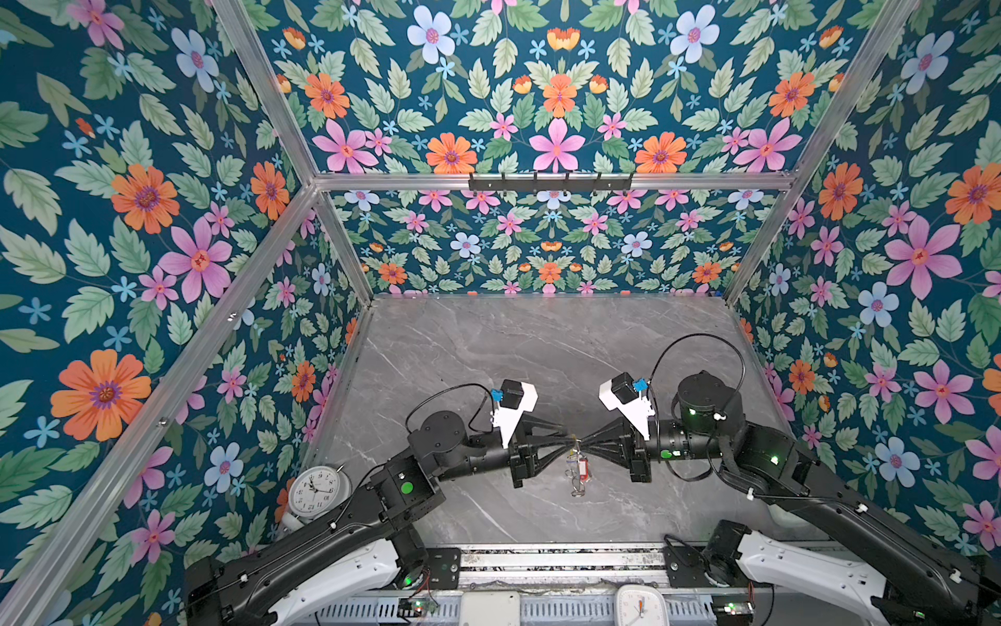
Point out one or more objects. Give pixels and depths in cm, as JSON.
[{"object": "aluminium base rail", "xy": [489, 568], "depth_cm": 77.0}, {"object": "black hook rail", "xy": [568, 184], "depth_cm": 93.3}]
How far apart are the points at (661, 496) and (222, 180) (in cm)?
108.4
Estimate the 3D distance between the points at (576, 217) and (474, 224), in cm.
28.6
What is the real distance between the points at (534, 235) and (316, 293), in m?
0.613
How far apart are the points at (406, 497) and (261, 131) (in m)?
0.817
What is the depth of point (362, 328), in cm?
119.3
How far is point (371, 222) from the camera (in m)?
1.057
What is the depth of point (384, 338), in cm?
112.7
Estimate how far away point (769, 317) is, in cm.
108.8
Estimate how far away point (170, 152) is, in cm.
61.1
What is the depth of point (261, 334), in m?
0.810
